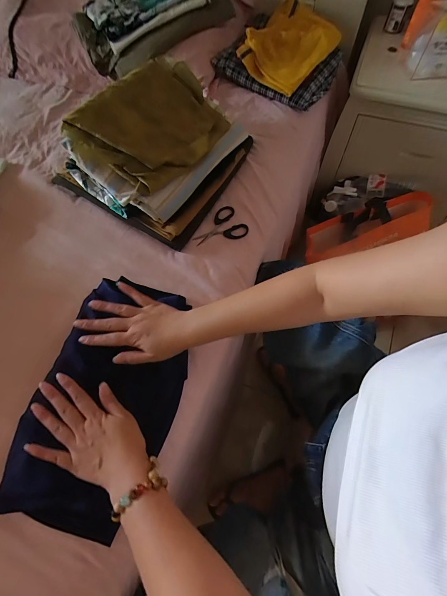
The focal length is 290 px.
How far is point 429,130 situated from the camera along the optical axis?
0.779 metres

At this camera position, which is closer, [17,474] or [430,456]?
[430,456]

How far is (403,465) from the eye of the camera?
0.200 m

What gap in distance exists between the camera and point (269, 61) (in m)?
0.679

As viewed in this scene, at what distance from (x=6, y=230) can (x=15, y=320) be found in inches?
7.11

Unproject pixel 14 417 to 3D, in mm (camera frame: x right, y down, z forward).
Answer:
(-297, 170, 418)

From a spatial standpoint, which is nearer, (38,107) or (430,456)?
(430,456)

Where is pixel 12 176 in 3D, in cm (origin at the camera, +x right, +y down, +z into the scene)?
(-41.4, -23.8, 57.7)

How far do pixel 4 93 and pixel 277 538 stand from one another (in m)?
1.001

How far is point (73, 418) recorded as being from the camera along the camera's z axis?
0.374 m

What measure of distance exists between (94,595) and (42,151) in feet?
2.441

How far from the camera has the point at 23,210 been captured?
0.553m

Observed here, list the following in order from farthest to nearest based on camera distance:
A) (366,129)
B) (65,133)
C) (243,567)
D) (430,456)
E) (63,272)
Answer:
1. (366,129)
2. (63,272)
3. (65,133)
4. (243,567)
5. (430,456)

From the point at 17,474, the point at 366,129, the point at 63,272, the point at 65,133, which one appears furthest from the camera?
the point at 366,129

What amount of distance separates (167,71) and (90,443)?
1.982 ft

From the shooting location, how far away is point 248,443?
1.406m

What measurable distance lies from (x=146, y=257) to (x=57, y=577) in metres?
0.447

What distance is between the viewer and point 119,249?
0.534 m

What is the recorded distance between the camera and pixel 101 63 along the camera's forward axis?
0.645m

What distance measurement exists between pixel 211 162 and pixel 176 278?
0.776 ft

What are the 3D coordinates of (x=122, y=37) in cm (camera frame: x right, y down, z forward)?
(-21.0, -54.4, 61.4)

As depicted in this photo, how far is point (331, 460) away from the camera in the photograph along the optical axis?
0.357 m

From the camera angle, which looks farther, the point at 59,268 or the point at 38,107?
the point at 38,107
